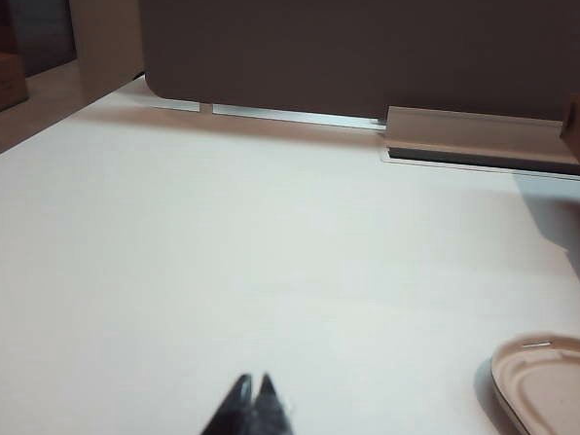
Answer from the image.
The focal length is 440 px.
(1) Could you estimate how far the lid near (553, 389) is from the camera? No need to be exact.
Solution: 287mm
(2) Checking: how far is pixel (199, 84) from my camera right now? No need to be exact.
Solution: 775mm
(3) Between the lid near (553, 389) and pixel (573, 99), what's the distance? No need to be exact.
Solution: 390mm
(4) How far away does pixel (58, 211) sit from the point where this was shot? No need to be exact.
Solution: 464mm
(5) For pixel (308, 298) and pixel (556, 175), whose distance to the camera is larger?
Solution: Pixel (556, 175)
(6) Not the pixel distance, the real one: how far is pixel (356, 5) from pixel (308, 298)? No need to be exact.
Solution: 505mm
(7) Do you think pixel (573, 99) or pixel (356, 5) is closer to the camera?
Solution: Pixel (573, 99)
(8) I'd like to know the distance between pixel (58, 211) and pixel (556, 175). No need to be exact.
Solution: 658mm
